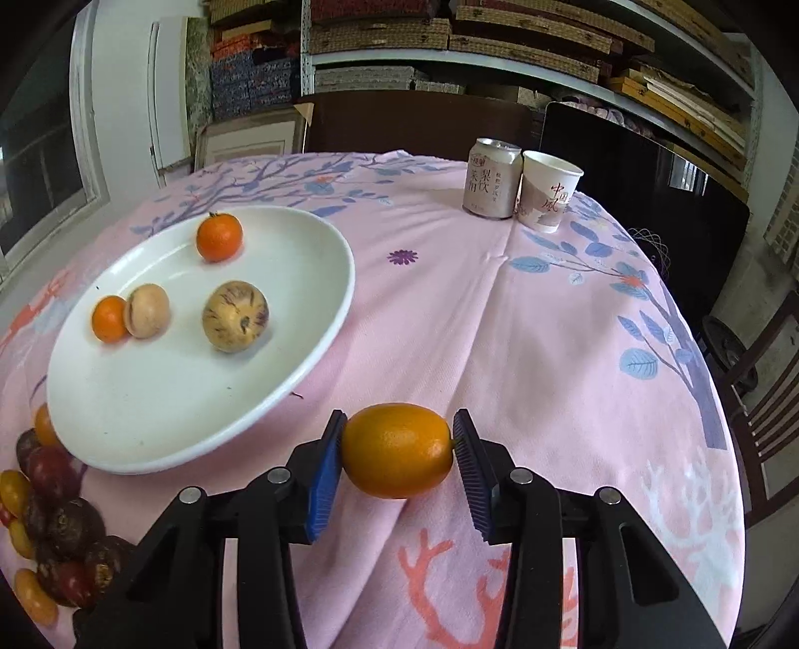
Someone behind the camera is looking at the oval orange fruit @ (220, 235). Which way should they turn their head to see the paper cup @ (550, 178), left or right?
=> right
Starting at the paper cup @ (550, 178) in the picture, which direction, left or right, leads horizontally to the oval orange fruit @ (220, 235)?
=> left
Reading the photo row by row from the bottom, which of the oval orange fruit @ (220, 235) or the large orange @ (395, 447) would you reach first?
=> the large orange
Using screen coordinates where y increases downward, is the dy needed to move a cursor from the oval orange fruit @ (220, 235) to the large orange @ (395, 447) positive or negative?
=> positive
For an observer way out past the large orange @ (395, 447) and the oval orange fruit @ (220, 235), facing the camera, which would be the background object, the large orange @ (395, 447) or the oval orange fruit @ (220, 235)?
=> the large orange
